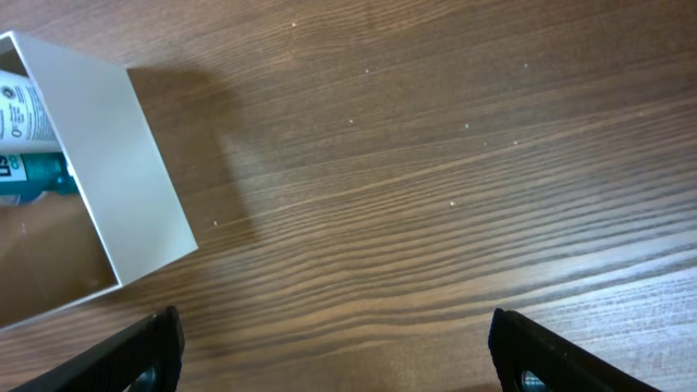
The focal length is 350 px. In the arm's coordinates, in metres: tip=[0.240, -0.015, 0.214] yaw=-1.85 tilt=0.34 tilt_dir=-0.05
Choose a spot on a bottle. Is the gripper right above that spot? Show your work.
Bottle: pixel (27, 136)
Spot straight below the gripper: (366, 208)
Offset right in the image ≈ -0.228 m
Offset up in the image ≈ 0.059 m
Image right, in the arm's axes = (cos(yaw), sin(yaw)) = (cos(-1.85), sin(-1.85)) = (-0.276, -0.961)
Image up, in the arm's axes = (-sin(yaw), cos(yaw)) = (0.961, -0.276)
Move = offset right × image right + offset up × image up = -0.228 × (-0.276, -0.961) + 0.059 × (0.961, -0.276) = (0.120, 0.203) m
Goal = tip + move = (0.240, -0.015) + (0.120, 0.203) = (0.360, 0.188) m
Distance to move = √(0.120² + 0.203²) = 0.236 m
Lined up (within 0.02 m)? 0.236 ≥ 0.02, so no
